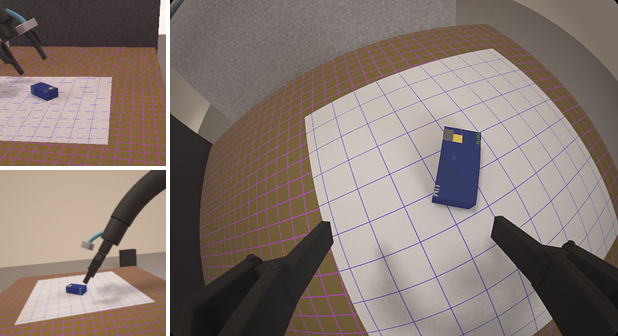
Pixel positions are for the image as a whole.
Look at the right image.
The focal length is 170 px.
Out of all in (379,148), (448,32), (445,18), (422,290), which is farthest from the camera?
(445,18)

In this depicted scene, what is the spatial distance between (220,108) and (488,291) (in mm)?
867

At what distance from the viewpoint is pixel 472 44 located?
0.27 m

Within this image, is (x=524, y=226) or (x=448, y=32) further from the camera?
(x=448, y=32)

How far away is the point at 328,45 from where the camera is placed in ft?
1.36

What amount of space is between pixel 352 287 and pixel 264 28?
61.8 centimetres

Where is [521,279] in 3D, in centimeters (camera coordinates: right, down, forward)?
(13.2, 11.5, 11.8)

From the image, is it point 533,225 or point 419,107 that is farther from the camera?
point 419,107

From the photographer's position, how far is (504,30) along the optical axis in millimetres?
1420

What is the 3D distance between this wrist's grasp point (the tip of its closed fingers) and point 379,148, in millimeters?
126

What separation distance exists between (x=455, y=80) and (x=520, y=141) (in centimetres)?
13.2

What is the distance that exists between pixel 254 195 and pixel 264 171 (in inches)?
1.73

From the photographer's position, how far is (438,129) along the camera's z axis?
19.9 cm

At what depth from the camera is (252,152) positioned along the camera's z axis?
0.833 ft

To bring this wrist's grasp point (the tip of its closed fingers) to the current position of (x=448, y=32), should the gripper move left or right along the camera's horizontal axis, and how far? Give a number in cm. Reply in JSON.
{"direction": "right", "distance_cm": 11.2}

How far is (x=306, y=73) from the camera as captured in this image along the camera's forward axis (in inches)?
12.44

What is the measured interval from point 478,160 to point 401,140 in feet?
0.30

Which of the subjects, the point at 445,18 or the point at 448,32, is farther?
the point at 445,18

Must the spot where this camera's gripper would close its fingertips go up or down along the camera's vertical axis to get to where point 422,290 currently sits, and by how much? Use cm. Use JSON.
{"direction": "down", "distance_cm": 7.8}

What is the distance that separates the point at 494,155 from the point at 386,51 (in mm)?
279

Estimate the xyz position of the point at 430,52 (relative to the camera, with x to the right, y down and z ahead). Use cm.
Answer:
(6.8, -21.5, 26.6)

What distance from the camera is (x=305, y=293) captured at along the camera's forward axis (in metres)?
0.15

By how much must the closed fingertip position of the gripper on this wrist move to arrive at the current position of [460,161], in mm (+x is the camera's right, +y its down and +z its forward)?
(48, -46, 54)

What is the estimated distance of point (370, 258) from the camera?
0.513ft

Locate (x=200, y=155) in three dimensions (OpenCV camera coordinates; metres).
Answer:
(-0.582, -0.038, 0.281)

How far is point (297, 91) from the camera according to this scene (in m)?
0.29

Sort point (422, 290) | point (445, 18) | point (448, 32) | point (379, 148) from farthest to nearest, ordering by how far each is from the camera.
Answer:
point (445, 18) > point (448, 32) > point (379, 148) > point (422, 290)
